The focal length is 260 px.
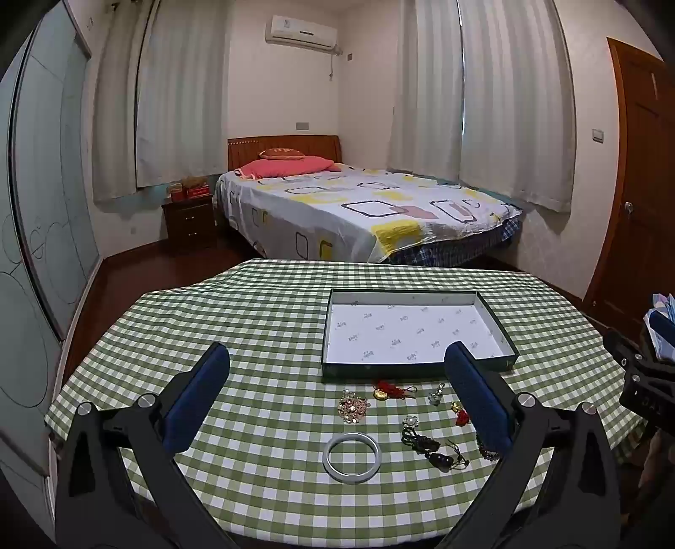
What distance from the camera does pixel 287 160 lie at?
7.382ft

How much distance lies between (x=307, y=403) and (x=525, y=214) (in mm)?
1943

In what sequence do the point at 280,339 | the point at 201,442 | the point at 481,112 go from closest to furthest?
the point at 201,442 → the point at 280,339 → the point at 481,112

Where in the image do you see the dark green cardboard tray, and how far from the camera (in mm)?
[416,368], 358 mm

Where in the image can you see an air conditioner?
[302,31]

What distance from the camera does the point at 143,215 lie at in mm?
1946

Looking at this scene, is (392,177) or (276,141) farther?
(276,141)

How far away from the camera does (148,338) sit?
1.363 feet

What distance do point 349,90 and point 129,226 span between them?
9.282ft

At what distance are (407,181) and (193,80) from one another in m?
2.177

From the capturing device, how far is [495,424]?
6.4 centimetres

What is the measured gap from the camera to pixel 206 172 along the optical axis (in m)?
2.116

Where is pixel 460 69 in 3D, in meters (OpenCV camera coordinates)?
(0.968, -1.610, 1.426)

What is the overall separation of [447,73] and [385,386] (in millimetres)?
2280

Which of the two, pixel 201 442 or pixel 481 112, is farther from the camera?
pixel 481 112

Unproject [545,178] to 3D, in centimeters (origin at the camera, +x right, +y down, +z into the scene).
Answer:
(140.1, -63.3, 125.5)

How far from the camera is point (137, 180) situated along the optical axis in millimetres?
1688

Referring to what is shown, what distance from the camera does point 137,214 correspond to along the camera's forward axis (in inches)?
74.97

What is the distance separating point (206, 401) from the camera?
0.274 ft

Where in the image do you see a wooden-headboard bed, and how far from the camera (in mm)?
(362,210), 978 mm
